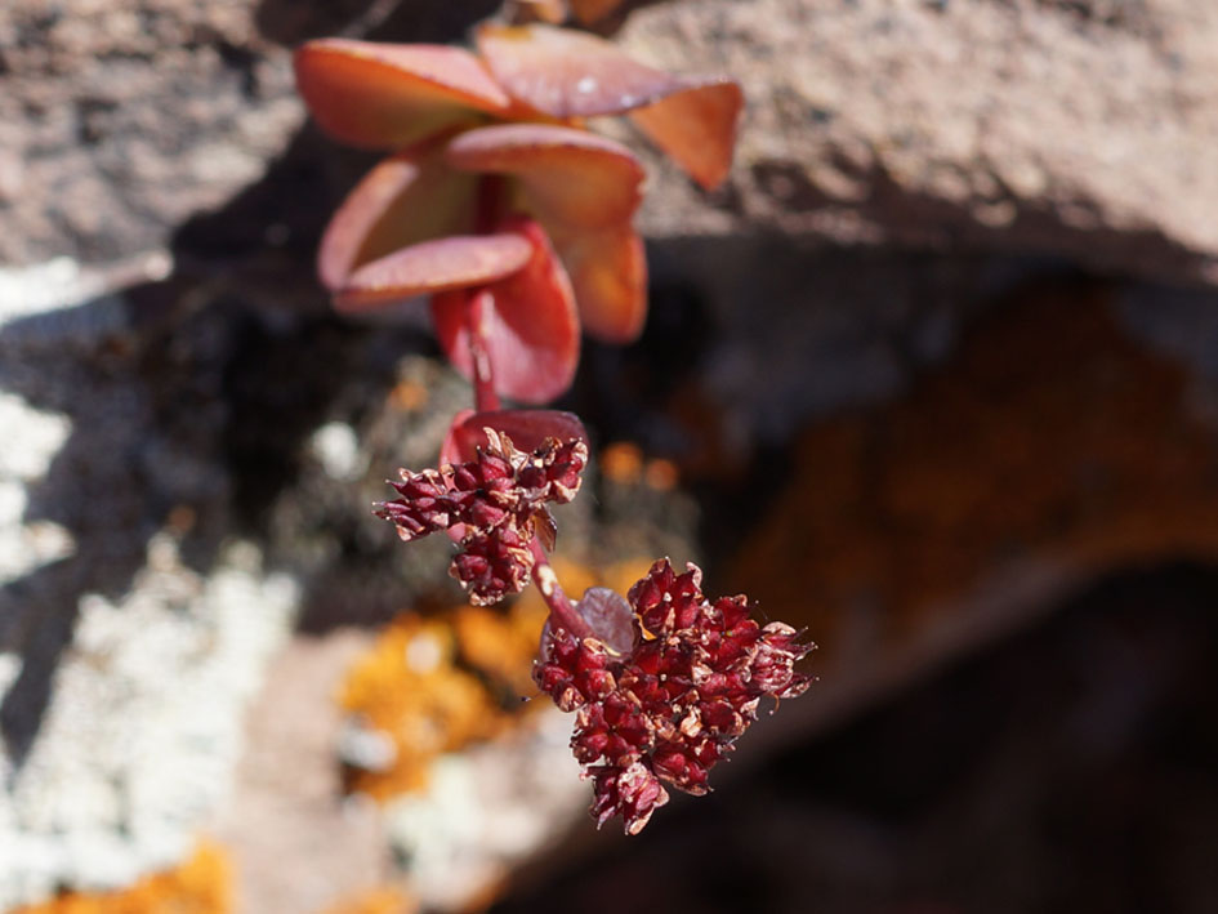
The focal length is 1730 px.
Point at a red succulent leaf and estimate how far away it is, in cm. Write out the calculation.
Location: (616, 92)
Opposite edges: (477, 38), (735, 138)
Span in pixels = sqrt((735 - 477)^2 + (138 - 38)^2) = 277 px
Actual span ≈ 2.0 cm
Depth = focal length * actual span / span in pixels = 1730 * 2.0 / 277 = 12.5 cm
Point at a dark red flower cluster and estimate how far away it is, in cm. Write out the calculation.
Location: (665, 690)
Opposite edges: (580, 759), (781, 623)
Span in pixels = sqrt((781 - 580)^2 + (759 - 623)^2) = 243 px
Actual span ≈ 1.5 cm
Depth = focal length * actual span / span in pixels = 1730 * 1.5 / 243 = 10.7 cm
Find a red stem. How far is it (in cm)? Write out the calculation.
Location: (489, 404)
Opposite edges: (485, 175), (554, 624)
Span in pixels = sqrt((554 - 485)^2 + (624 - 175)^2) = 454 px
Actual span ≈ 3.3 cm
Depth = focal length * actual span / span in pixels = 1730 * 3.3 / 454 = 12.6 cm
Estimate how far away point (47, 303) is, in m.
0.14
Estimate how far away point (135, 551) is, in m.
0.16
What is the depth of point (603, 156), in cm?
12.2
